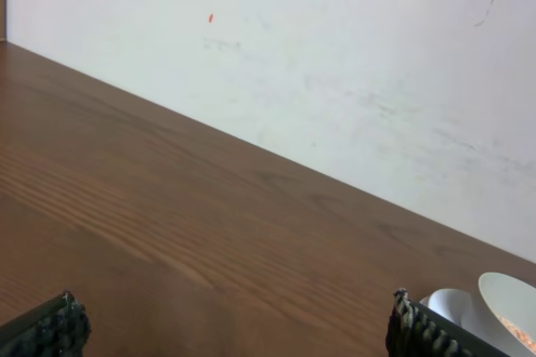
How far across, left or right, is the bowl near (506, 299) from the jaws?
274mm right

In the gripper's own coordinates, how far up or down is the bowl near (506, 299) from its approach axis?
183mm down

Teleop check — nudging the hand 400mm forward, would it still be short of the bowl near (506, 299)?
nope

